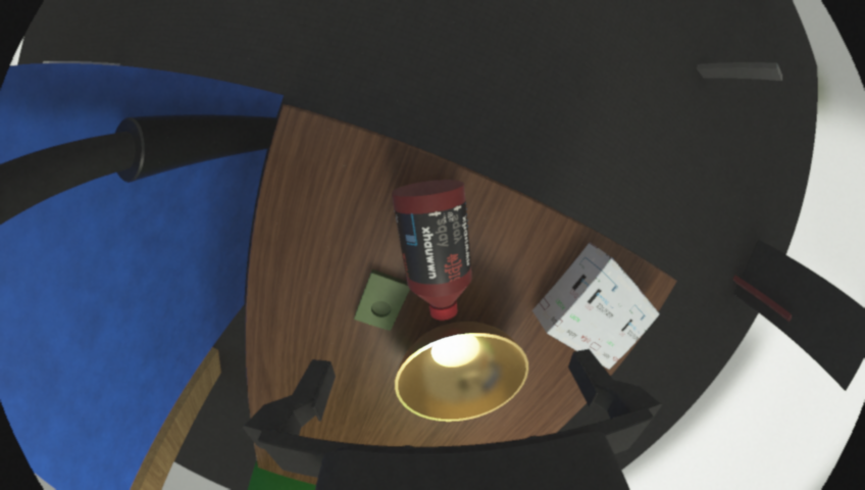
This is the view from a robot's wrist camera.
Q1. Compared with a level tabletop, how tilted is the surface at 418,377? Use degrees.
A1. 51

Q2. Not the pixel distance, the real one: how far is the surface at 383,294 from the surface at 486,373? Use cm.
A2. 19.3

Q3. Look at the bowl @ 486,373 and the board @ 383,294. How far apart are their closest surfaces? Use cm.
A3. 3.4

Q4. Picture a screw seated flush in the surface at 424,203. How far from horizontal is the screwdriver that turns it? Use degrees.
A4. 80

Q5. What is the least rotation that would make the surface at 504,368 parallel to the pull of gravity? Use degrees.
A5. 31

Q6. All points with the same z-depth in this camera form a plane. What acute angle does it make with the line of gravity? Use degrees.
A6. 67

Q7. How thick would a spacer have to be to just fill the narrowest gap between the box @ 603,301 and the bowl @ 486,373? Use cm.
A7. 3.7

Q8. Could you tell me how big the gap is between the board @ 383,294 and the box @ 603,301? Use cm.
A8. 16.9

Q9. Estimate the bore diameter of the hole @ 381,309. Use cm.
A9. 2.4

